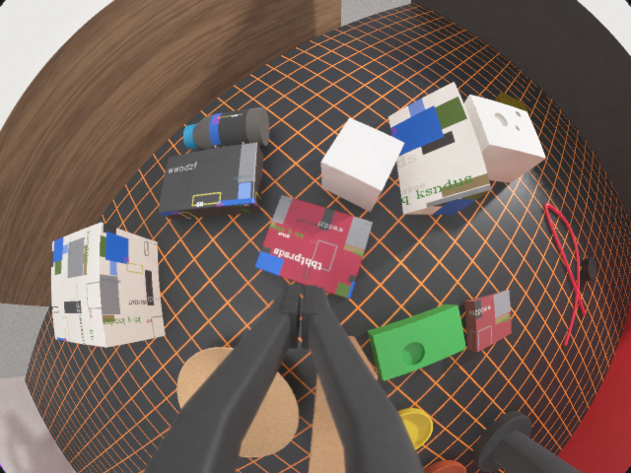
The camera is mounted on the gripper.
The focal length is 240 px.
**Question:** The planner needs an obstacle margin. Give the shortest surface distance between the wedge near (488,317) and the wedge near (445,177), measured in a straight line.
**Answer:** Approx. 3.7 inches

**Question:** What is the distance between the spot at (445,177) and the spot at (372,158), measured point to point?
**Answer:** Approx. 3.0 inches

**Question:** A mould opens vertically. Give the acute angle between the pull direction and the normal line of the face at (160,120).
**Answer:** Approx. 90°

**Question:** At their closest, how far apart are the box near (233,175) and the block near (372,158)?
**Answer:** Approx. 2.5 inches

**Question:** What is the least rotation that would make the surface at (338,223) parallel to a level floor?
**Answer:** Approx. 0°

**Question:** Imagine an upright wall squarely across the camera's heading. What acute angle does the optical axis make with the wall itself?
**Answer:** Approx. 13°

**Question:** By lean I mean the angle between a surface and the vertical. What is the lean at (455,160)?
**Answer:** Approx. 40°

